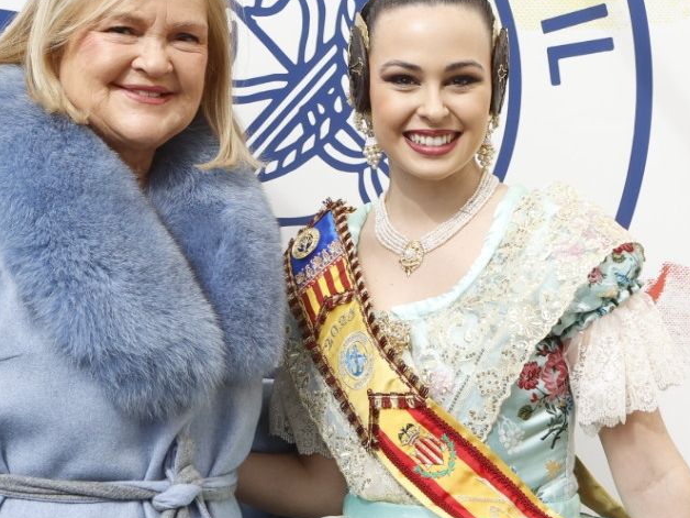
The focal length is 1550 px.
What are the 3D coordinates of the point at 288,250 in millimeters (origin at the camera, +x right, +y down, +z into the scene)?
(-65, -10, 1779)

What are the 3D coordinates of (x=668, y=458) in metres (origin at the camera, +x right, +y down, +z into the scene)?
(0.34, 0.21, 1.62)

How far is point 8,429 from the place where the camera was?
1.37 meters

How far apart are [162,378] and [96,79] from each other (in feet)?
0.95

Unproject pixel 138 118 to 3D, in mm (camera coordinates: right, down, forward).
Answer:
(-193, -132, 1440)

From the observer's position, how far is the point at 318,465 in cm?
178

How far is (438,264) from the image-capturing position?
1.66m

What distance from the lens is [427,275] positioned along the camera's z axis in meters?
1.66

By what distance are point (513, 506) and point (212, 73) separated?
544 mm

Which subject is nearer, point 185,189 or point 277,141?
point 185,189

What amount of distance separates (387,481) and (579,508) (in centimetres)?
22

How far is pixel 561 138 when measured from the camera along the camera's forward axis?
7.11 feet

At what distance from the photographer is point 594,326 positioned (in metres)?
1.60

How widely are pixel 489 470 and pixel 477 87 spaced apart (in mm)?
398

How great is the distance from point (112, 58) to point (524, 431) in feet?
1.92

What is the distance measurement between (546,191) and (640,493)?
1.09ft

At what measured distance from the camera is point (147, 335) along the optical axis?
136 centimetres

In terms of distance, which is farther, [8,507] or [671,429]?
[671,429]

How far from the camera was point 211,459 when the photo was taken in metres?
1.52

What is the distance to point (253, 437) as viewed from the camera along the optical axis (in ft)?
5.34

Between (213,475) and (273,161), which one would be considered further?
(273,161)
